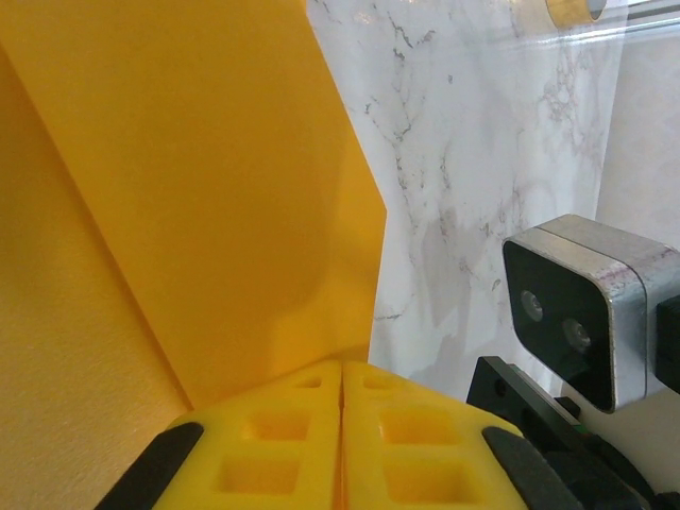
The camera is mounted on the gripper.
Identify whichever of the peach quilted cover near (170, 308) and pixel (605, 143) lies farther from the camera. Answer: can't see any peach quilted cover
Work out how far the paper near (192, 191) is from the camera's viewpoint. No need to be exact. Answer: about 74 mm
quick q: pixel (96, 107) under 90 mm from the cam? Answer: yes
